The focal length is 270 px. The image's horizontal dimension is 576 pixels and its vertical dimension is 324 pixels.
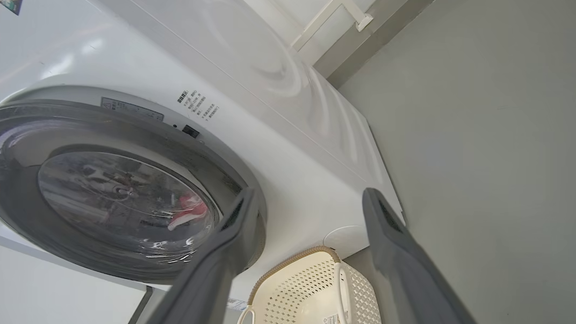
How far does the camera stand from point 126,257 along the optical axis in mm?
585

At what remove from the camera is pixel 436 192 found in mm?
532

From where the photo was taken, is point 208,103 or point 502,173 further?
point 502,173

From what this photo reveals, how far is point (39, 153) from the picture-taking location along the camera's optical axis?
37.8cm

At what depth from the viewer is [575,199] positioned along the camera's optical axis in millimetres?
345

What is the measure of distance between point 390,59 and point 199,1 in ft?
2.213

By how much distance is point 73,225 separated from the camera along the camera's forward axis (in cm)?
52.9

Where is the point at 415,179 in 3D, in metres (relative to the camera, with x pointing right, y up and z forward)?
(0.289, -0.040, 0.586)

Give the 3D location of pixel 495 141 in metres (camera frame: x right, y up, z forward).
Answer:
(0.397, 0.039, 0.478)

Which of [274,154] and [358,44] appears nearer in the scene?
[274,154]

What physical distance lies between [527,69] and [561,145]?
0.194m

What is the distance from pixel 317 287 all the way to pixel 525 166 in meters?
0.494

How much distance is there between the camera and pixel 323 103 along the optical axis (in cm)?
58.1

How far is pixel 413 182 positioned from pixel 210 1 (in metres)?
0.559

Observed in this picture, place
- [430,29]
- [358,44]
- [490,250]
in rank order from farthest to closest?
[358,44], [430,29], [490,250]

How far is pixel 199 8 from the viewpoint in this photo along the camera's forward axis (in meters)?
0.428

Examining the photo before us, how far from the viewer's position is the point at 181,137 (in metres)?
0.335

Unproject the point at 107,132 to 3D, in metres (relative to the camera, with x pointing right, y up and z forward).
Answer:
(-0.227, 0.037, 0.338)

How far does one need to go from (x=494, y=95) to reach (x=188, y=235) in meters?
0.722

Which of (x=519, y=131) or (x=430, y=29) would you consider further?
(x=430, y=29)

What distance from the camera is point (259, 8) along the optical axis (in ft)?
3.335

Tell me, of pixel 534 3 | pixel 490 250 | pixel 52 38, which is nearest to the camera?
pixel 52 38

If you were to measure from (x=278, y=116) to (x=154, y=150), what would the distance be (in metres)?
0.173
